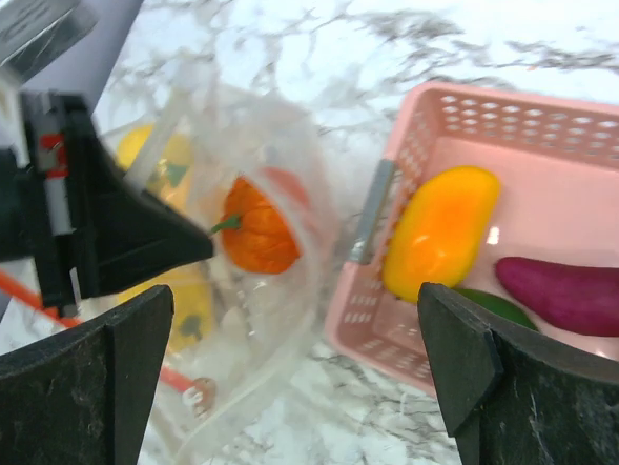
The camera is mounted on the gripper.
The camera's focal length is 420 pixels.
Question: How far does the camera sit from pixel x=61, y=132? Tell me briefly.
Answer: Pixel x=61, y=132 sits 17.9 cm from the camera.

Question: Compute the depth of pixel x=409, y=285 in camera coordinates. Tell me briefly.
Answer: Measured from the camera, pixel x=409, y=285 is 31.4 cm away.

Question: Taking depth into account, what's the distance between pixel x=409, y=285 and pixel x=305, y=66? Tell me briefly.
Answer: Pixel x=409, y=285 and pixel x=305, y=66 are 27.0 cm apart.

